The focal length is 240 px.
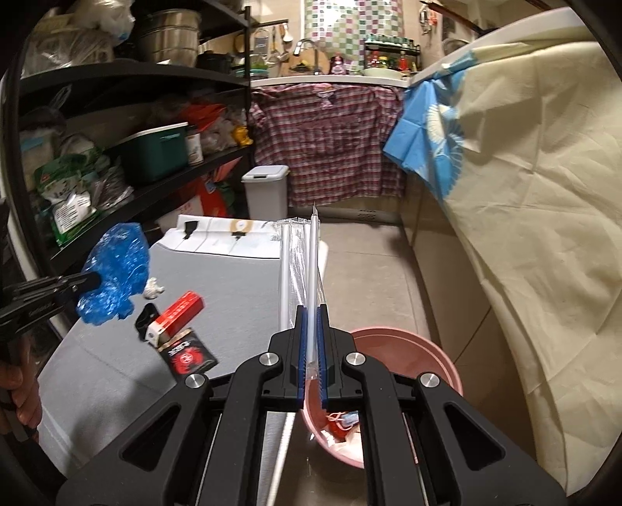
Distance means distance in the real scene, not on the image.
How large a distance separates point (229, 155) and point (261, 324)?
0.854 m

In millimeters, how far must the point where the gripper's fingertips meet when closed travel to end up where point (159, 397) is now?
282

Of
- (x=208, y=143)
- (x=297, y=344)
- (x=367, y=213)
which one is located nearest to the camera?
(x=297, y=344)

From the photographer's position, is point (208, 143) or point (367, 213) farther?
point (367, 213)

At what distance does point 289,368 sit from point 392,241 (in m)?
1.215

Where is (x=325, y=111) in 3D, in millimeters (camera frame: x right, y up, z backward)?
(73, 716, -1036)

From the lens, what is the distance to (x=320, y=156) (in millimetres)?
1164

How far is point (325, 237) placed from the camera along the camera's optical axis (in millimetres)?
1241

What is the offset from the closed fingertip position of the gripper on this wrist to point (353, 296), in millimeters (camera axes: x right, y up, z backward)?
(159, -117, -747)

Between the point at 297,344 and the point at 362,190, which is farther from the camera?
the point at 362,190

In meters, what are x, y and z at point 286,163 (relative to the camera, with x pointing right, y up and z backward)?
(-0.130, 0.489, -1.208)

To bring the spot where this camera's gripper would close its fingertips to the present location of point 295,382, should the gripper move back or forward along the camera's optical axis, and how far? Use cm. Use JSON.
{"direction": "back", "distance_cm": 6.2}

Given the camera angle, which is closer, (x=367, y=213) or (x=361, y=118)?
(x=361, y=118)

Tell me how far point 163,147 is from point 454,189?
789mm

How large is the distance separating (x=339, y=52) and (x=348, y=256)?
149.9cm

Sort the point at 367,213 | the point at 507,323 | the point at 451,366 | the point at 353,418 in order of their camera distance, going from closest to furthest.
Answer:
the point at 507,323 → the point at 451,366 → the point at 353,418 → the point at 367,213

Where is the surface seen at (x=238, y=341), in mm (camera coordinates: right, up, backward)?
(-108, -129, -330)

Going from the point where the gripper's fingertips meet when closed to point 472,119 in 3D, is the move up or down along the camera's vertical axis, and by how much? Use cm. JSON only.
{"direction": "up", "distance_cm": 28.0}

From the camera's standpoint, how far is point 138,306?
378mm

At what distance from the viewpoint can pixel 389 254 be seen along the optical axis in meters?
1.100

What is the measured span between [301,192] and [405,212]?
1.838 feet

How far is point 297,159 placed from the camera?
1186mm

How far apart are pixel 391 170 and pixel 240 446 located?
125.6 centimetres

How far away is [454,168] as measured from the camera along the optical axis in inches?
16.00

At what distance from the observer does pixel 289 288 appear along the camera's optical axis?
0.446 ft

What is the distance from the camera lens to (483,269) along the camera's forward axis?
301 millimetres

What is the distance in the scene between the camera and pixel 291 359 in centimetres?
7.7
